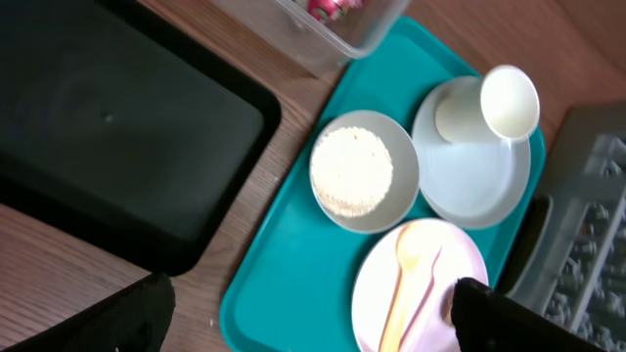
Find the gripper displacement, left-right and up-down in the camera view, that aligns it with the teal serving tray at (286, 303).
Options: 2.9 cm to the left, 19.3 cm up | 2.9 cm to the right, 19.3 cm down | 2.9 cm to the right, 19.3 cm up | 2.9 cm to the left, 19.3 cm down
2.9 cm to the left, 19.3 cm down
Still short of the black tray at (140, 123) after the jaws advance 40 cm straight ahead?
Options: No | Yes
No
remaining gripper advance to the small grey bowl at (377, 221)?
Options: 42.7 cm | 21.0 cm
21.0 cm
How far forward must the end effector still travel before its fingertips draw level with the teal serving tray at (286, 303)?
Options: 16.9 cm | 11.4 cm | 7.6 cm
16.9 cm
Relative to my fingertips, how far to the side is the black tray at (140, 123)?
Options: 16.1 cm to the left | 16.1 cm to the right
16.1 cm to the left
